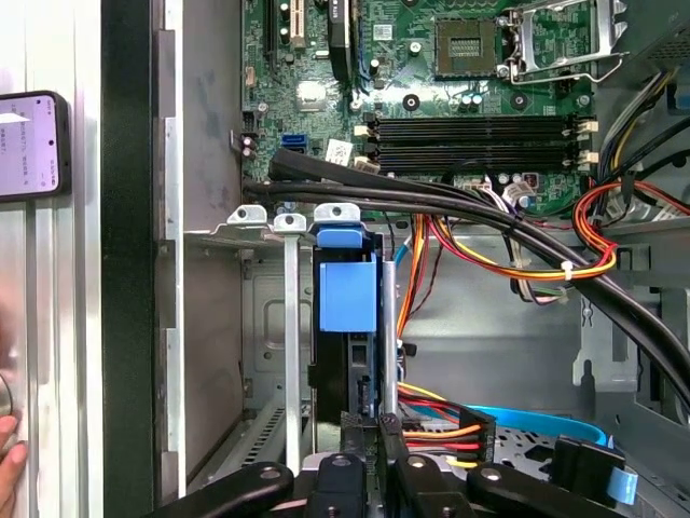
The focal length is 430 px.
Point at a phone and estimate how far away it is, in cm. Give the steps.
Location: (31, 146)
Opposite edges: (35, 92), (35, 198)
Span in pixels = 198 - 92 = 106 px
Actual span ≈ 7.9 cm
Depth = focal length * actual span / span in pixels = 430 * 7.9 / 106 = 32.0 cm
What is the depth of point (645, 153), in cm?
27.5
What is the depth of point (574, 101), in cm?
29.2
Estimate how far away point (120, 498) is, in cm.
14.6
